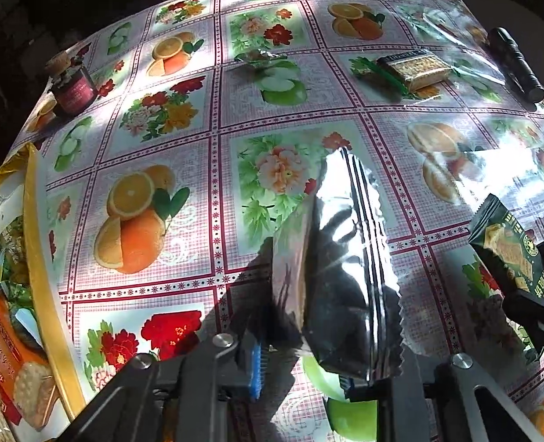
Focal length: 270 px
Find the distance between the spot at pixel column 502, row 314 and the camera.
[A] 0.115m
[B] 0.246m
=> A
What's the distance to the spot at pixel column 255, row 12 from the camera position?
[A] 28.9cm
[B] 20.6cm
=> A
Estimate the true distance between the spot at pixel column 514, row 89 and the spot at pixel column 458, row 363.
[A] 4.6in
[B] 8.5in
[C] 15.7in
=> C
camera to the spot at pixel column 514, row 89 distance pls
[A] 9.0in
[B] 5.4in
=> A
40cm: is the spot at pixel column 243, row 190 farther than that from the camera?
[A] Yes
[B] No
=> B
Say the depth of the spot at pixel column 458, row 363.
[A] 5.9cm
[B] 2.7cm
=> A
